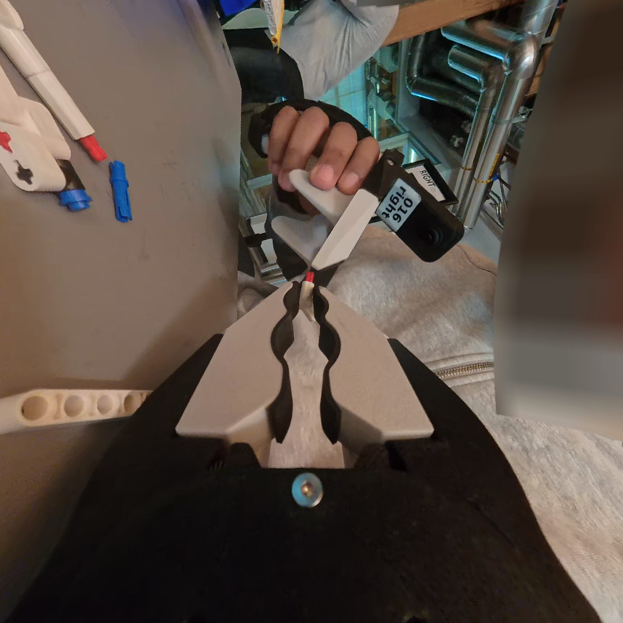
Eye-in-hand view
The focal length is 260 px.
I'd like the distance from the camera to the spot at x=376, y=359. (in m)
approx. 0.09 m

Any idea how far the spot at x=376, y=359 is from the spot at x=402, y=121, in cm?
approx. 480 cm

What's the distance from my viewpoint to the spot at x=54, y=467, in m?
approx. 0.06 m

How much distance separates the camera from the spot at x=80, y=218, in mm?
approx. 84 mm

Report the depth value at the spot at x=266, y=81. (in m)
approx. 1.62 m

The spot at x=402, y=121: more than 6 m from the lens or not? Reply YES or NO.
NO

